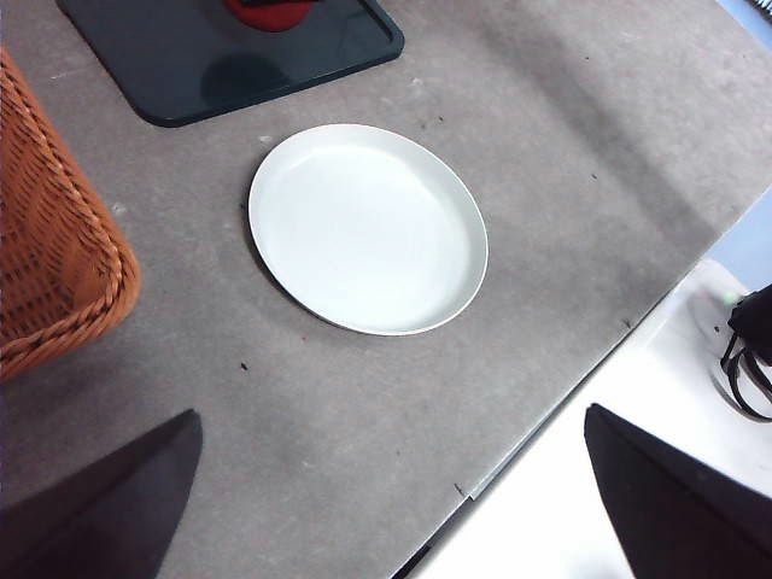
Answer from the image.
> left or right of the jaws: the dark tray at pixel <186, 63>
left
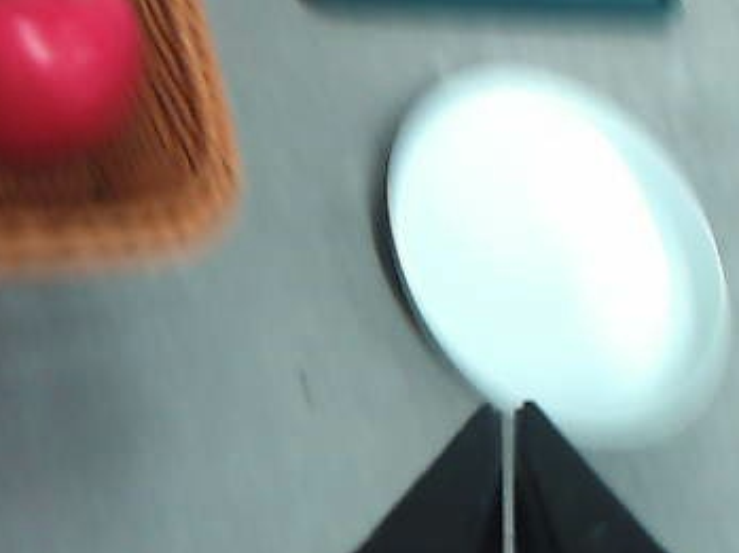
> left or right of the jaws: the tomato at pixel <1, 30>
left
